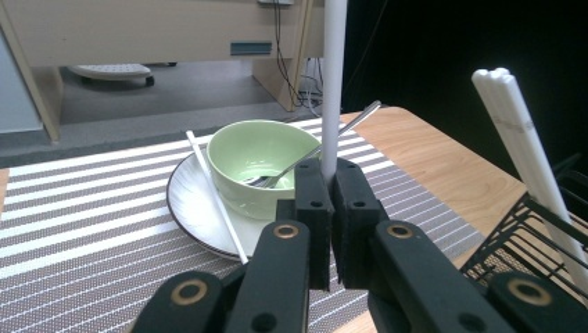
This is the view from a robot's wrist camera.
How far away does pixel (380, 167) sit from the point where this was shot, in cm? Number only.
43
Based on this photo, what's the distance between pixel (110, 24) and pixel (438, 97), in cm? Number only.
128
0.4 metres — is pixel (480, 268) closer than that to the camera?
yes
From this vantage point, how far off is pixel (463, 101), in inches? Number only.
41
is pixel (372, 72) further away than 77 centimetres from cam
yes
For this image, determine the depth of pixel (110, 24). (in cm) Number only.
112
